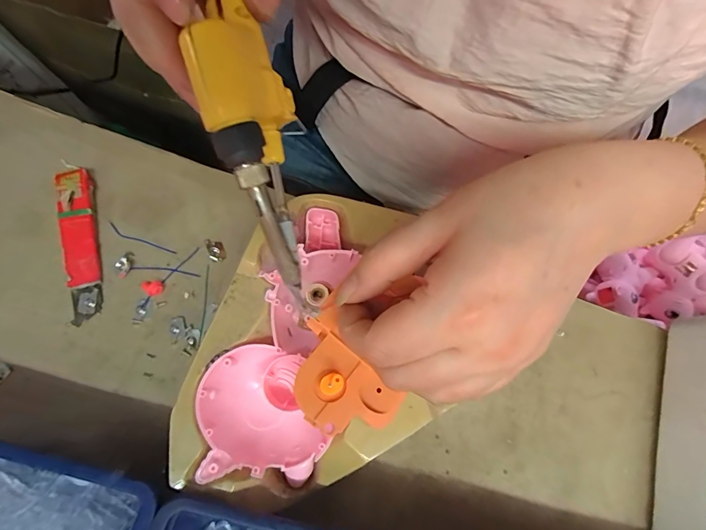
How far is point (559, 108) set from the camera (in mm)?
220

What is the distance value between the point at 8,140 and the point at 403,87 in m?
0.28

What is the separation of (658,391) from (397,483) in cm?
19.1

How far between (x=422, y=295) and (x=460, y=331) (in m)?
0.02

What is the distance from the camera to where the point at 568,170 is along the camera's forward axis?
140 millimetres

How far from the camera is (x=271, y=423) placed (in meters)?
0.22

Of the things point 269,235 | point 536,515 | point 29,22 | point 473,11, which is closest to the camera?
point 269,235

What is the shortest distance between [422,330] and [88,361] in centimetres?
21.9

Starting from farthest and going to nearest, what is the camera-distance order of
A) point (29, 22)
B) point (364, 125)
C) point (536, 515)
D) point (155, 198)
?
point (29, 22) → point (364, 125) → point (155, 198) → point (536, 515)

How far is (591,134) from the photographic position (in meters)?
0.26

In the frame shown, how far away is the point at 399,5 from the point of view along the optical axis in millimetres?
192

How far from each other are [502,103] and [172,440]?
27.1 cm

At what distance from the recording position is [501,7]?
0.18m

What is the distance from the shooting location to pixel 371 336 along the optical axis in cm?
14.2

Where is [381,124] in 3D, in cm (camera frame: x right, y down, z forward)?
(2.2, -10.8, 29.3)

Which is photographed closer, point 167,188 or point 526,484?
point 526,484

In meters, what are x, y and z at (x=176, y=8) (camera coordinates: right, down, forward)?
(-0.060, -0.087, 0.132)

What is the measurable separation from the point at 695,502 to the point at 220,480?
10.19 inches

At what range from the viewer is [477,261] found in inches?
5.09

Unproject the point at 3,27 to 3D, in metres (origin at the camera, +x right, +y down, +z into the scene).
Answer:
(-0.541, -0.368, 0.601)

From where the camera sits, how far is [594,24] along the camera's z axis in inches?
6.53

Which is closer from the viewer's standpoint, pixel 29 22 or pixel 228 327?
pixel 228 327
